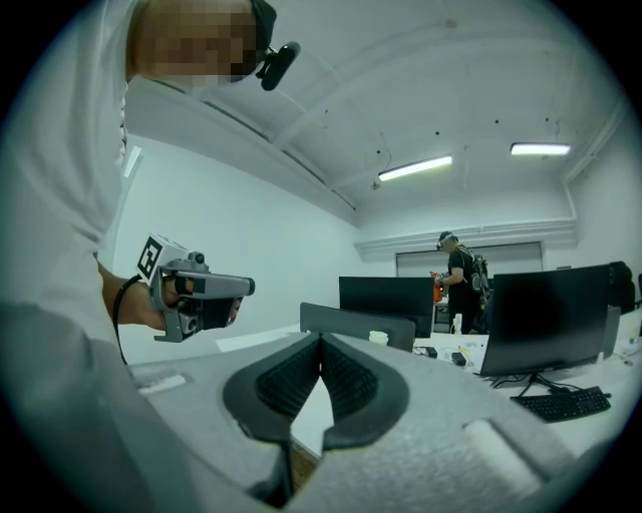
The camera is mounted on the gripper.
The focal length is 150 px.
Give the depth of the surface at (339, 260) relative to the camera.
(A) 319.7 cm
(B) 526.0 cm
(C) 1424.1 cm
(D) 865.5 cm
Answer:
A
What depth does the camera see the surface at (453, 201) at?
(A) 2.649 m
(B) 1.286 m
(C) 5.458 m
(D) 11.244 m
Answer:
A
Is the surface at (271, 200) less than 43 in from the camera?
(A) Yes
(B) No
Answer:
B
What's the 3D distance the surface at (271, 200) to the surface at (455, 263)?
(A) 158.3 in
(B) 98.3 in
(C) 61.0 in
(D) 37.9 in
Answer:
B
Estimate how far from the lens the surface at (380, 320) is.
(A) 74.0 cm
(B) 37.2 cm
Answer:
A
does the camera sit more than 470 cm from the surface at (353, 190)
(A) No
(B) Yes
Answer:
A
